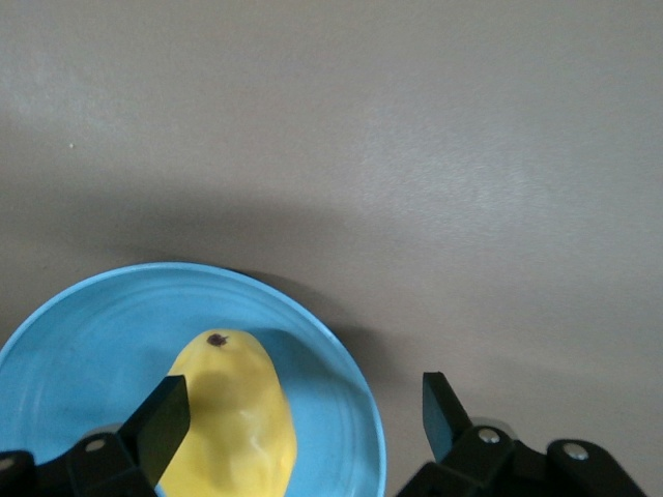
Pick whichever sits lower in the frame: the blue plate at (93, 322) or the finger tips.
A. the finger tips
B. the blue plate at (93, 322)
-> A.
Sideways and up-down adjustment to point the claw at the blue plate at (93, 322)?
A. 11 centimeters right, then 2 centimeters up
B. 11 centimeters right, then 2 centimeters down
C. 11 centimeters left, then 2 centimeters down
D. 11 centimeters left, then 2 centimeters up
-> D.
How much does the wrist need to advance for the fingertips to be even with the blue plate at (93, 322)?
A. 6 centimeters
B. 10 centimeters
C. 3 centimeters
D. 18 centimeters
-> C.
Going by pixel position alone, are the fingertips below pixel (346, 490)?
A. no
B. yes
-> A.
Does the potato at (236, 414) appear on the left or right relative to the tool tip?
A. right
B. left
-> B.
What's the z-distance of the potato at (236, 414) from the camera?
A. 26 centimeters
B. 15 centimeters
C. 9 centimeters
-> B.
